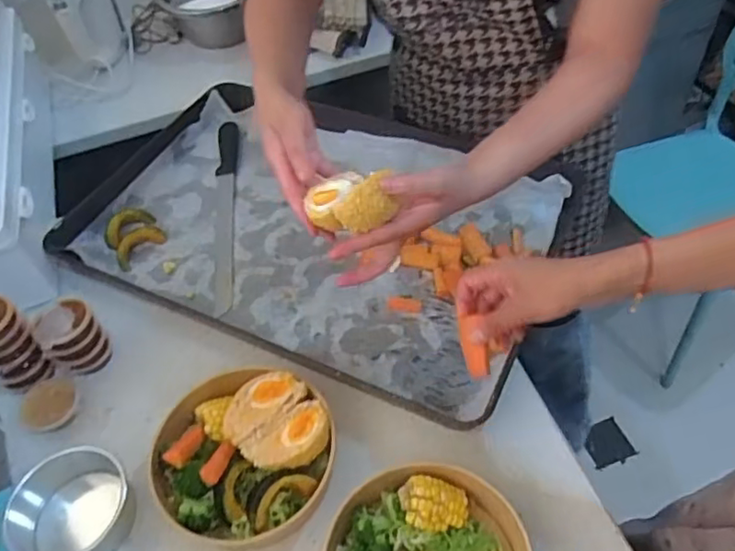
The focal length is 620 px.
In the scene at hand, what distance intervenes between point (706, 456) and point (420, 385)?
1.167 m

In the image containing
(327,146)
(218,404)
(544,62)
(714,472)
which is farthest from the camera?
(714,472)

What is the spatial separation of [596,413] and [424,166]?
3.104ft

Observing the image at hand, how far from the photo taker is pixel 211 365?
2.329 ft

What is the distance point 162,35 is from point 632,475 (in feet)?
4.656

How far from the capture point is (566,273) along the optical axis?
1.625 feet

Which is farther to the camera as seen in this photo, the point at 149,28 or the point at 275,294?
the point at 149,28

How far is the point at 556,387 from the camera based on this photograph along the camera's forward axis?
1258 millimetres

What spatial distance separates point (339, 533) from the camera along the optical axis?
542 millimetres

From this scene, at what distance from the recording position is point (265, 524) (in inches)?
21.43

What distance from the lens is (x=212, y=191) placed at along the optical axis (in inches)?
34.91

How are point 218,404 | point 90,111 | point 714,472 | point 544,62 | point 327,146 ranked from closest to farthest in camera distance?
point 218,404, point 544,62, point 327,146, point 90,111, point 714,472

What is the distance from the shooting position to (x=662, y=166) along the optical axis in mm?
1460

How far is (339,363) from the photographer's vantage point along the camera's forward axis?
2.261ft

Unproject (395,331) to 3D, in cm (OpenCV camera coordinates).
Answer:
(3.2, 6.5, 71.1)

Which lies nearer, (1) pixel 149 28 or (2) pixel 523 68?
(2) pixel 523 68

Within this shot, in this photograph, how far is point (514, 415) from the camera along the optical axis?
636mm

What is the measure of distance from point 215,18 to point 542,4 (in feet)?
2.221

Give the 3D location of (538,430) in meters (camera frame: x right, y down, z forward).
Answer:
(0.175, 0.159, 0.627)

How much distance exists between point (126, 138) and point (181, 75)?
165mm

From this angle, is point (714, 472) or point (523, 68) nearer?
point (523, 68)

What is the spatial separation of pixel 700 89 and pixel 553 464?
1.313 meters

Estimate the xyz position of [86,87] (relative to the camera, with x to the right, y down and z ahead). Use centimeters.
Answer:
(-47.5, -31.7, 105.1)
